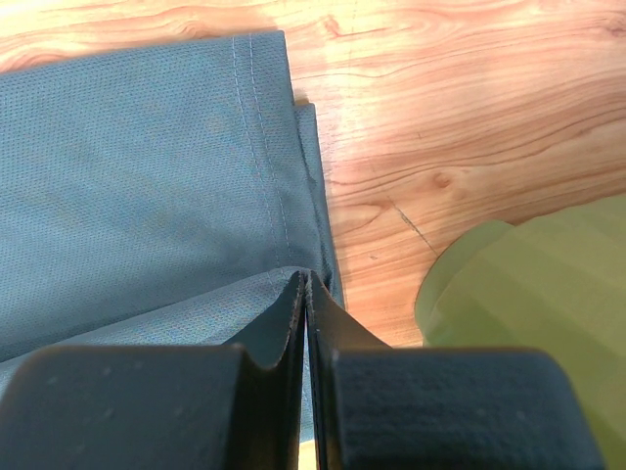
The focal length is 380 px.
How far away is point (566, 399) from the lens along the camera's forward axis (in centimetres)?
3.1

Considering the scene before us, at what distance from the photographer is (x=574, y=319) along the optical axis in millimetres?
111

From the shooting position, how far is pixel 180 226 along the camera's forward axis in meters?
0.172

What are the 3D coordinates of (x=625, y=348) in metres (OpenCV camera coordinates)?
(0.082, 0.030, 0.097)

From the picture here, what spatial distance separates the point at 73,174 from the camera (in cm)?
15.8

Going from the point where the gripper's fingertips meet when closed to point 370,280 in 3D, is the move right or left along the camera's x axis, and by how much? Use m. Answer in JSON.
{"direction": "right", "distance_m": 0.033}

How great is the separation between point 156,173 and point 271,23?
77 millimetres

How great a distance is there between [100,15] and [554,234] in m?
0.191

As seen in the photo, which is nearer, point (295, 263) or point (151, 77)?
point (151, 77)

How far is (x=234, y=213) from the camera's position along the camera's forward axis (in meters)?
0.172

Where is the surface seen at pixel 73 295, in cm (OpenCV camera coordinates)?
(-11.1, 2.9, 17.8)

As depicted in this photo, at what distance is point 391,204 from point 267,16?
96mm

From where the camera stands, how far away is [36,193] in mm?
158

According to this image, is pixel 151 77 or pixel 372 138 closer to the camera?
pixel 151 77

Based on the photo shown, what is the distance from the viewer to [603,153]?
182mm

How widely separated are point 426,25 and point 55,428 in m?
0.172

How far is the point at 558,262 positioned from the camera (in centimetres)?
13.2

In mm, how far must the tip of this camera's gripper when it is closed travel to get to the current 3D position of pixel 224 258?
49

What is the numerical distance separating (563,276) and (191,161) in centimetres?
14.7

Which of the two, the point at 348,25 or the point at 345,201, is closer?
the point at 348,25

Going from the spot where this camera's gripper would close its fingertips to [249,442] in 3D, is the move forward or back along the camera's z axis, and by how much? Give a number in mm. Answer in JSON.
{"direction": "back", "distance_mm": 102}

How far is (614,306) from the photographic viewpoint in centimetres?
10.6

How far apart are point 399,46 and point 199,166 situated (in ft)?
0.320

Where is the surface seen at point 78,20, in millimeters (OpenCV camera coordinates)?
(-85, -79, 138)

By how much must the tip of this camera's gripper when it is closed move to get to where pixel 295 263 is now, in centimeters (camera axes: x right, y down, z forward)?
(-0.5, -0.6, 3.1)
